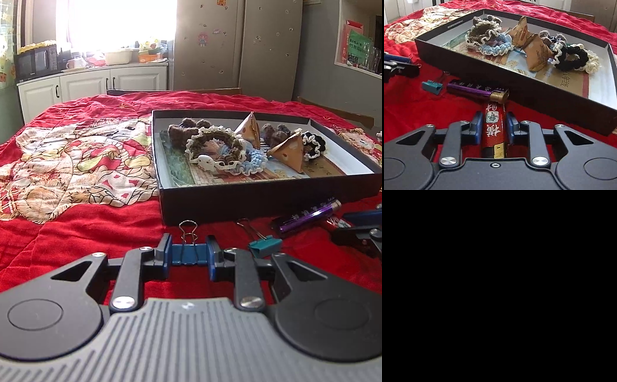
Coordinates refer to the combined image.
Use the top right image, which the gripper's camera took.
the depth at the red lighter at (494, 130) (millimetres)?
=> 122
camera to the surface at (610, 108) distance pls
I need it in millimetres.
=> 130
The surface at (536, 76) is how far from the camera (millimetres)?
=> 221
